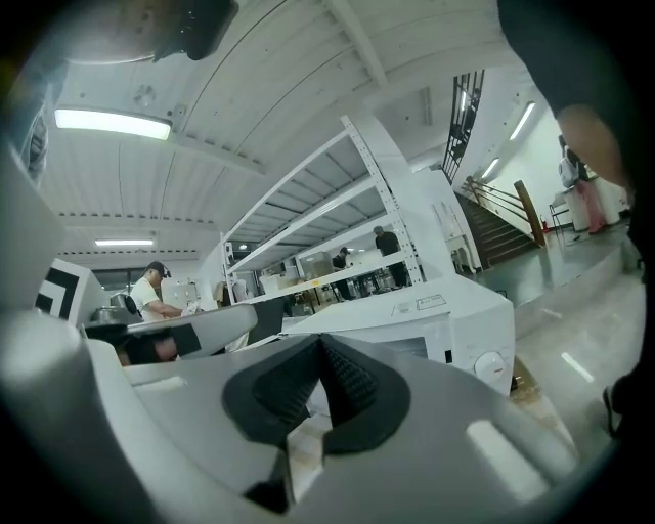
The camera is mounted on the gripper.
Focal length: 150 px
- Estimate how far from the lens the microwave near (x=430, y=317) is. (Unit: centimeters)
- The depth is 18.9 cm.
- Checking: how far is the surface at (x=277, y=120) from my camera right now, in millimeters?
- Roughly 1387 mm.
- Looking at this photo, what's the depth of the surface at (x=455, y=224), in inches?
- Close to 90.2 in.
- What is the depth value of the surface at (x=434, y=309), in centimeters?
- Depth: 20.1 cm.
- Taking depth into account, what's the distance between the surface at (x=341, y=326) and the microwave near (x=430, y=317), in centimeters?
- Close to 15.5 cm.
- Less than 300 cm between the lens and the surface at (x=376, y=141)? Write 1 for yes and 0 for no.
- 1
